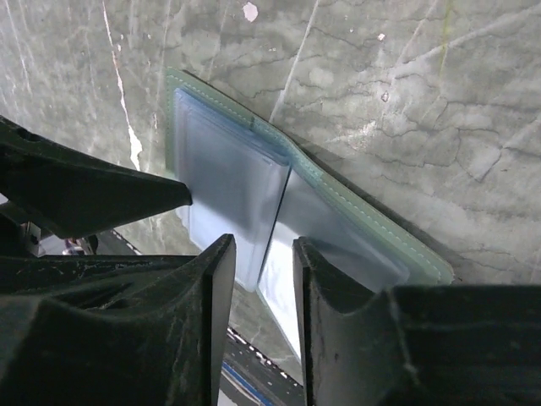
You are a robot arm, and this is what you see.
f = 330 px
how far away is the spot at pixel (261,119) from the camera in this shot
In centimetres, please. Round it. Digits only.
15
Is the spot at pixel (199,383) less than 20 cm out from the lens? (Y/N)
Y
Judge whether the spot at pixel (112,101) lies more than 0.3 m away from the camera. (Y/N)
N
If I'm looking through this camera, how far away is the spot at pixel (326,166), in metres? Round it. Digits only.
0.14
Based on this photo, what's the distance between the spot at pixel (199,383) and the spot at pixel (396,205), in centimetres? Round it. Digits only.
9
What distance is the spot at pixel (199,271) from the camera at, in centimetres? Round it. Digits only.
10
